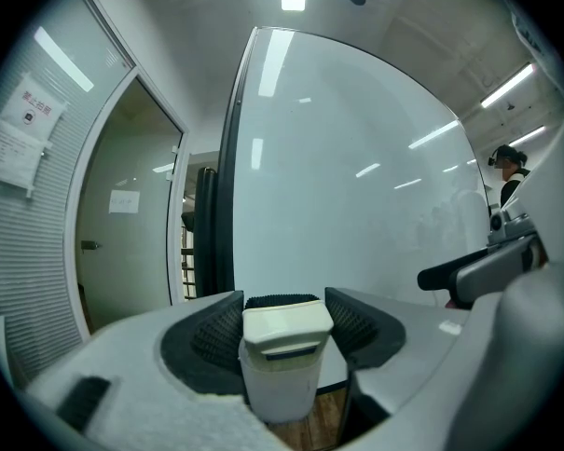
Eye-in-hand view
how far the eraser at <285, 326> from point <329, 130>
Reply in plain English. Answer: Just about 0.225 m.
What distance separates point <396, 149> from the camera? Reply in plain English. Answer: Somewhere near 0.191 m.
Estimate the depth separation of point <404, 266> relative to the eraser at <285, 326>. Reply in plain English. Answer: Around 0.108 m, I think.
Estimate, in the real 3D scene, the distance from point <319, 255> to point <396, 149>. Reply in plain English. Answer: ~0.237 m
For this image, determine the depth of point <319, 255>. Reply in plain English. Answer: Roughly 0.152 m from the viewpoint.
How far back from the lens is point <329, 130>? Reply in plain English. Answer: Looks like 0.172 m.
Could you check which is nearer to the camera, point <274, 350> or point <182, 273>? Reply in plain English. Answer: Pretty sure it's point <274, 350>.
